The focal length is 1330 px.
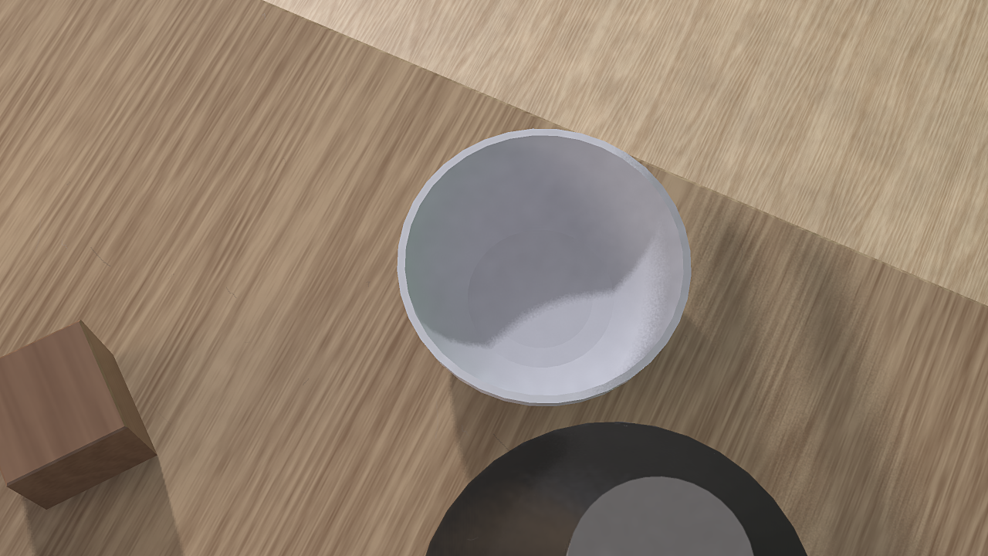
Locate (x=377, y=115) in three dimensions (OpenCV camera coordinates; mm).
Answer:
(-52, -72, 586)

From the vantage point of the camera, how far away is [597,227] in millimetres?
555

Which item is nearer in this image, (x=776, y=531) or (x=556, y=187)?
(x=776, y=531)

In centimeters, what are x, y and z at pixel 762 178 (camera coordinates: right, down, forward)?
(30.0, -11.1, 148.9)

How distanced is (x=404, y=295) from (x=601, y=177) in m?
0.098

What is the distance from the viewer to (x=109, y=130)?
22.99 inches

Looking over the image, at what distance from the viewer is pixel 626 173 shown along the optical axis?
0.532 meters

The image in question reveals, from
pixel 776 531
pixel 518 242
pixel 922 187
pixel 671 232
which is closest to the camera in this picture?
pixel 776 531

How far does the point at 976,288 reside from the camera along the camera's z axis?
4.737ft

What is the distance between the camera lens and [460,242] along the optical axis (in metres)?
0.551

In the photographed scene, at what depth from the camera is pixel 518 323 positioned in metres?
0.548

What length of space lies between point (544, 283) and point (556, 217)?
0.093ft

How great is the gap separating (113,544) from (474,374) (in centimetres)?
15.7

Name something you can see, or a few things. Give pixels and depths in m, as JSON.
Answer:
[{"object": "bowl", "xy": [543, 266], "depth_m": 0.557}]

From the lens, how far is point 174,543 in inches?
20.53

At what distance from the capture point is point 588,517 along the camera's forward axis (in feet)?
0.701

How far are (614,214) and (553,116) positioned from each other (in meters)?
0.980

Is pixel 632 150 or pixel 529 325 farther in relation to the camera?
pixel 632 150
